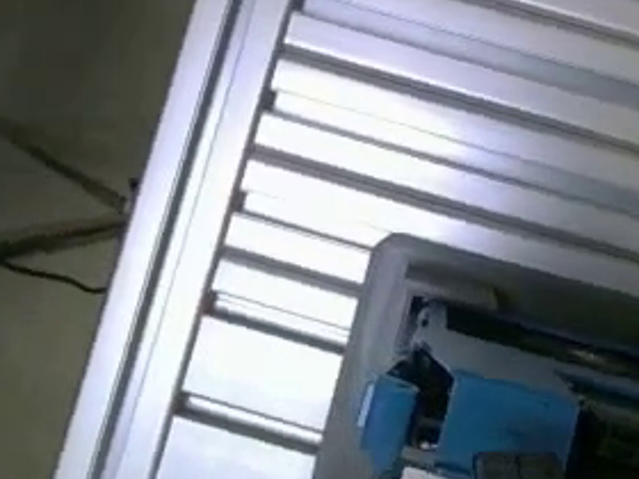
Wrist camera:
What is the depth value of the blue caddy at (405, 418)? 177 mm
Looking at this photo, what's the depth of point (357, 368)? 337 mm
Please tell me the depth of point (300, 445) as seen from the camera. 352 mm
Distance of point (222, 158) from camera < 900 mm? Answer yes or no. yes
